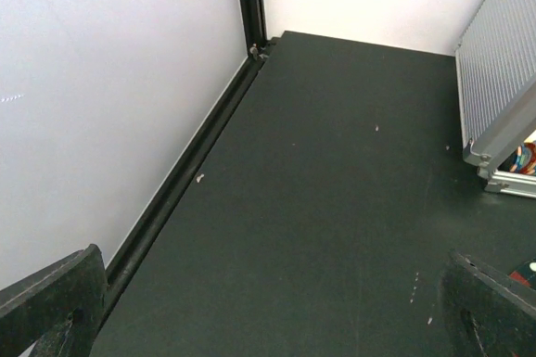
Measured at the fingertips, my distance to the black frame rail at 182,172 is 407 mm.
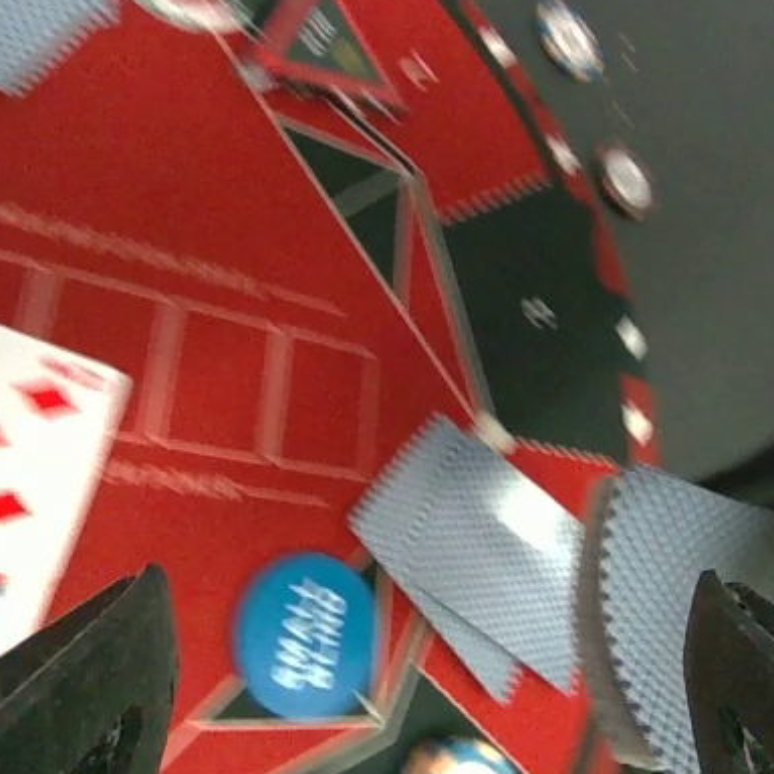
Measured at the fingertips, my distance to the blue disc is 159 mm.
